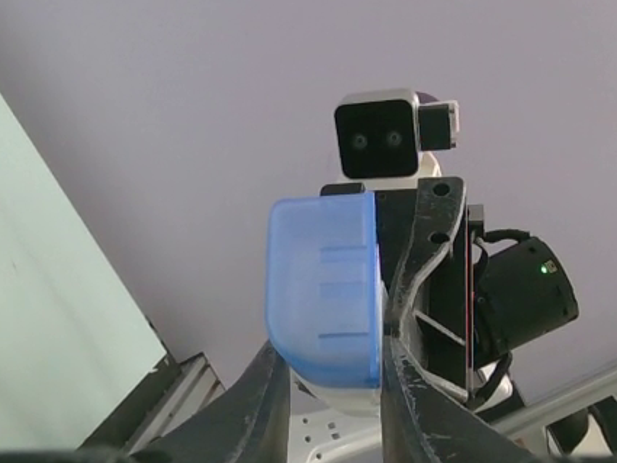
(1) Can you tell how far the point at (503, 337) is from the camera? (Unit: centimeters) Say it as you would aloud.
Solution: thirty-one centimetres
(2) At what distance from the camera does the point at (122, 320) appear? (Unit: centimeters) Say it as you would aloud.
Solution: seventy centimetres
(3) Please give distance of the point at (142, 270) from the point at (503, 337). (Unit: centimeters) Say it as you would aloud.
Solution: sixty centimetres
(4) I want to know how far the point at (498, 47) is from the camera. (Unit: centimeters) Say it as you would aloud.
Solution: seventy-one centimetres
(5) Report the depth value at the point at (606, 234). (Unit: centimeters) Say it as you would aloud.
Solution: seventy-three centimetres
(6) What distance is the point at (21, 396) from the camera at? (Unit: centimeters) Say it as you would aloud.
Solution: forty-eight centimetres
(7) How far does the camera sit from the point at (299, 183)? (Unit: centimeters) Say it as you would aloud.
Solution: seventy-seven centimetres
